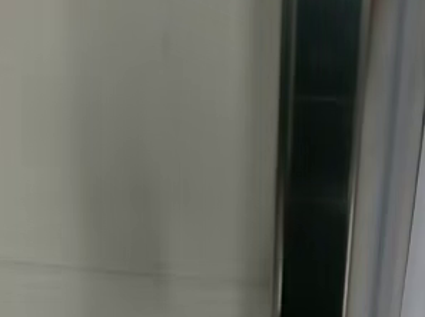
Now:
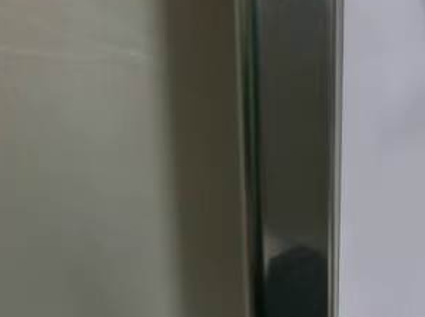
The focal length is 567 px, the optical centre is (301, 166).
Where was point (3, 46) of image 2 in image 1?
out of view
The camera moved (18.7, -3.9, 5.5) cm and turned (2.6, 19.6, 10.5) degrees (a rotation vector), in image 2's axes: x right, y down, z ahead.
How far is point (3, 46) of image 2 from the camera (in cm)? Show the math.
Same point in image 1: out of view, so can't triangulate
Depth by eye ≈ 8.5 cm
